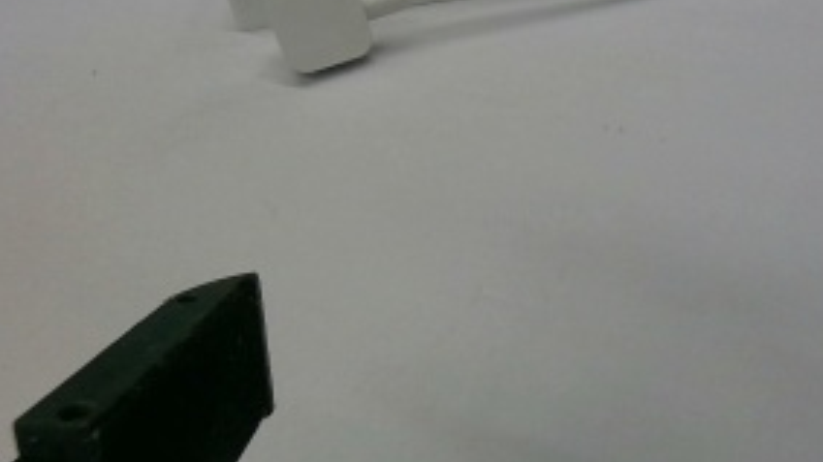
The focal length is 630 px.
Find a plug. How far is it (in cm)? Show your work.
Location: (312, 1)
Endpoints: (278, 31), (361, 4)
Span in the image = √((361 − 278)² + (31 − 4)²) = 87 px
Actual span ≈ 3.4 cm
Depth = focal length × actual span / span in the image = 630 × 3.4 / 87 = 24.6 cm
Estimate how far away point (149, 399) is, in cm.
6.6
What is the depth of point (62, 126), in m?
0.254
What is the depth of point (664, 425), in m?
0.141
